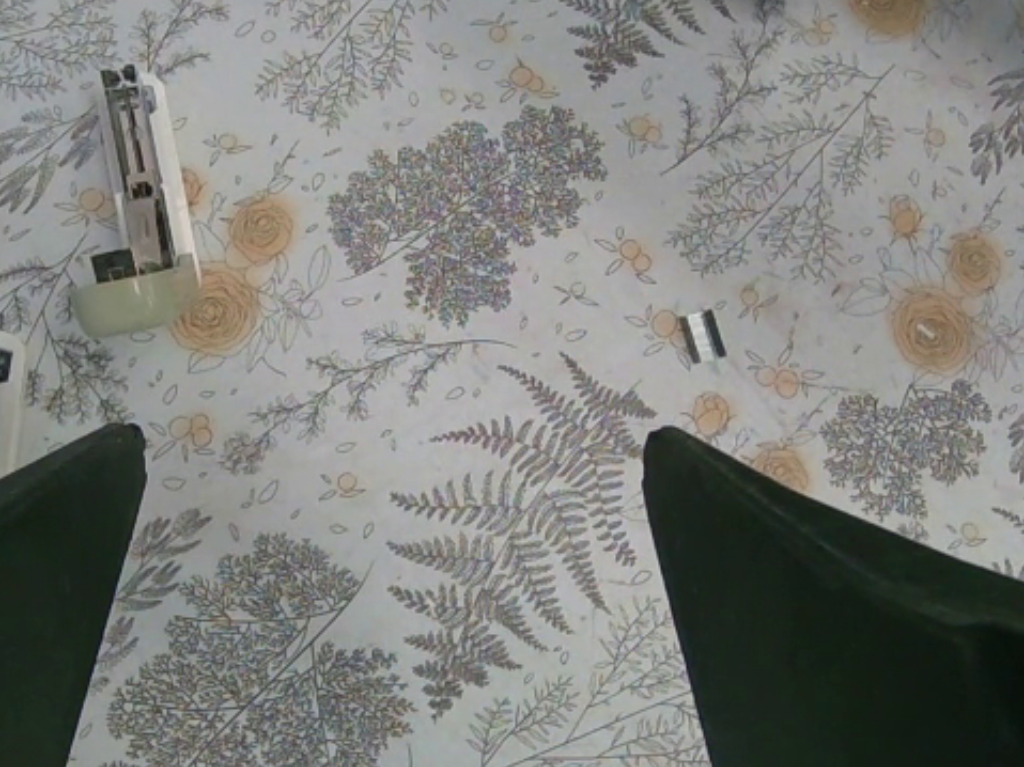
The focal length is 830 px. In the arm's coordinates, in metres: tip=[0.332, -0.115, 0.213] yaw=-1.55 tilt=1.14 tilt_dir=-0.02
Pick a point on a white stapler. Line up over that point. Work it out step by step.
White stapler: at (144, 285)
Spot straight below the gripper: (354, 507)
Gap right in the picture ≈ -0.076 m
Gap up in the picture ≈ 0.071 m
Picture right, in the arm's axes = (cos(yaw), sin(yaw)) = (cos(-1.55), sin(-1.55)) = (0.021, -1.000)
Picture up, in the arm's axes = (-sin(yaw), cos(yaw)) = (1.000, 0.021)
Move = gap right × picture right + gap up × picture up = -0.076 × (0.021, -1.000) + 0.071 × (1.000, 0.021) = (0.069, 0.077) m
Target = tip + move = (0.332, -0.115) + (0.069, 0.077) = (0.401, -0.038) m
Distance to move = √(0.069² + 0.077²) = 0.103 m
Lined up before the move (within 0.02 m)? 0.103 ≥ 0.02, so no
